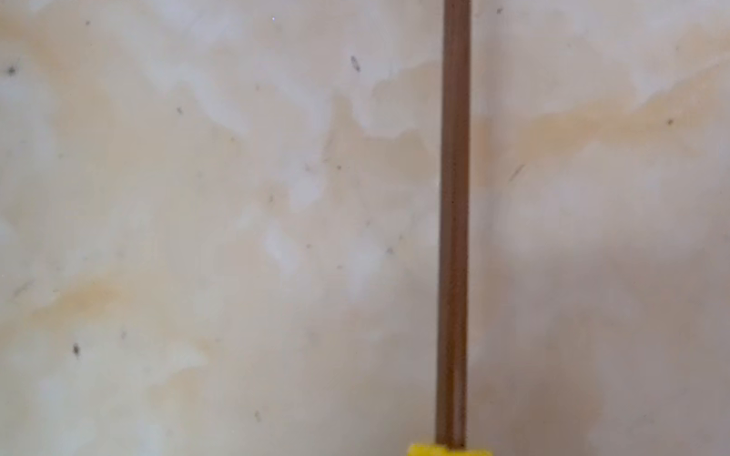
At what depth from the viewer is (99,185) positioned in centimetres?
12.8

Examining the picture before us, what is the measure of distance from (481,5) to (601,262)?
5.2 cm

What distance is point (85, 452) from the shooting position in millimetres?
116

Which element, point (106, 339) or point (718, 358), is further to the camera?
point (106, 339)

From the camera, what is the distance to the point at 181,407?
115 mm

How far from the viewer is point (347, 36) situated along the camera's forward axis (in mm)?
125

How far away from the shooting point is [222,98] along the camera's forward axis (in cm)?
12.7

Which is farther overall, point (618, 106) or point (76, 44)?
point (76, 44)

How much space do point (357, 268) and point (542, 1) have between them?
60 mm

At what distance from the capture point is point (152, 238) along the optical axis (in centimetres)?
12.3

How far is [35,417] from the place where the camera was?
119 millimetres

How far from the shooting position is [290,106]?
124 mm

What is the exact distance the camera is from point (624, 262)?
0.105 metres

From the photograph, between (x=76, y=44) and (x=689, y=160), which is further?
(x=76, y=44)

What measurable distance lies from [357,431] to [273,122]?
58 millimetres

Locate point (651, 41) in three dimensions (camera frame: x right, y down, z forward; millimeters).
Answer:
(55, -33, 114)

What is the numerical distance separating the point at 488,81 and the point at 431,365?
0.051 meters

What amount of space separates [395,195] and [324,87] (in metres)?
0.025

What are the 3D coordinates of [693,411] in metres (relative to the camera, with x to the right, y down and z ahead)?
(0.057, 0.030, 0.098)

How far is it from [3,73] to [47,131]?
0.053ft

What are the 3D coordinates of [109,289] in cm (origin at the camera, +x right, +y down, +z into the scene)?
(-4.8, 1.2, 12.3)
